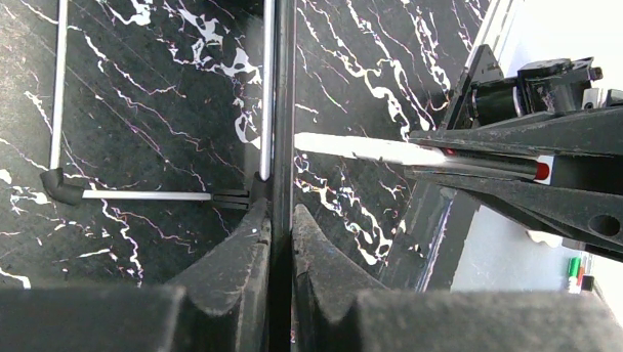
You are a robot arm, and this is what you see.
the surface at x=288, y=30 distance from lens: 11.8 cm
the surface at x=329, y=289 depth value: 7.6 cm
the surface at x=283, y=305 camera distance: 11.4 cm
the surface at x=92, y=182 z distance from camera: 25.8 cm
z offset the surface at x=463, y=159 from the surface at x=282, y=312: 9.1 cm
